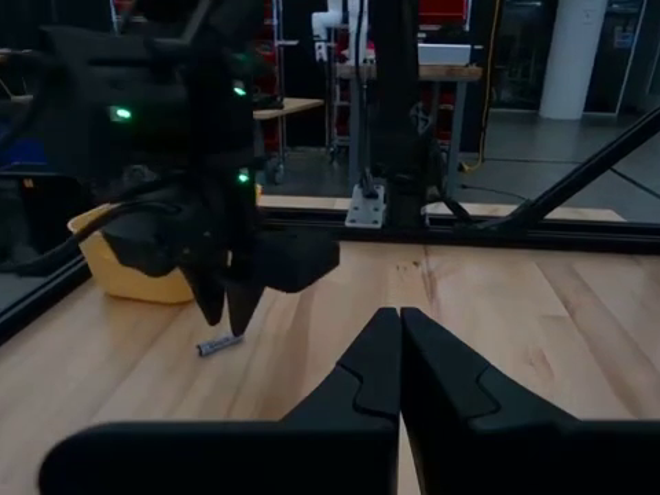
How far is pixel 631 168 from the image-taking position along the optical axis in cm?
364.2

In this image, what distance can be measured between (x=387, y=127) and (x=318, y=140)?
3147 mm

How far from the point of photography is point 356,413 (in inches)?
2.30

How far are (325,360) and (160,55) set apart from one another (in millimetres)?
256

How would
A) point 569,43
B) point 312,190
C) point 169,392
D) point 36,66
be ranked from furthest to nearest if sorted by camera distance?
point 569,43 > point 312,190 > point 169,392 > point 36,66

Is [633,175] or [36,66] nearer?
[36,66]

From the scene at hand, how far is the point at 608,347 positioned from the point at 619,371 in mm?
34

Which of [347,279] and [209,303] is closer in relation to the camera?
[209,303]

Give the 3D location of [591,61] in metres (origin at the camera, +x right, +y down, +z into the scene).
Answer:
(2.791, -1.986, 4.573)

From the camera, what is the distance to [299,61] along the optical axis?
10.574 feet

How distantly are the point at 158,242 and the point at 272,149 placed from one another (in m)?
3.144

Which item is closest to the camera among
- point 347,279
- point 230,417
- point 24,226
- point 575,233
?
point 230,417

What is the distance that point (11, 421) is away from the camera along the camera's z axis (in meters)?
0.324

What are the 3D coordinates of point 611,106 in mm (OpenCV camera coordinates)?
(3229, -1620, 4915)

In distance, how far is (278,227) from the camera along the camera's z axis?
2.057ft

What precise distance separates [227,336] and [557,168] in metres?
4.068

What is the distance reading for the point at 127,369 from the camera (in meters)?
0.373

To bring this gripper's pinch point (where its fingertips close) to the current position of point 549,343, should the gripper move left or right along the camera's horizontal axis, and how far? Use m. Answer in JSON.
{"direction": "right", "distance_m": 0.185}

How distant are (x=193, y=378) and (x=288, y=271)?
143mm

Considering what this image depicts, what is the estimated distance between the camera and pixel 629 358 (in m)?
0.374

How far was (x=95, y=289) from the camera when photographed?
1.635 ft

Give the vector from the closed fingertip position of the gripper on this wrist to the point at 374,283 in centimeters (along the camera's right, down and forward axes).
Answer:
(3.4, 2.1, 39.2)

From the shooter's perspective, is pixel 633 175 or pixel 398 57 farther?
pixel 633 175

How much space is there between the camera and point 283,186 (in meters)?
3.299

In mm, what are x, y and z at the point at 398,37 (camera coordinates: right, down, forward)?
(74, -227, 478)

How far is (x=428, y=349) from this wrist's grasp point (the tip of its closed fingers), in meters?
0.029

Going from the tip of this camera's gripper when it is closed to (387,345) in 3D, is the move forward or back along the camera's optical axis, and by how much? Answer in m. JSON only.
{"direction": "back", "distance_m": 0.027}
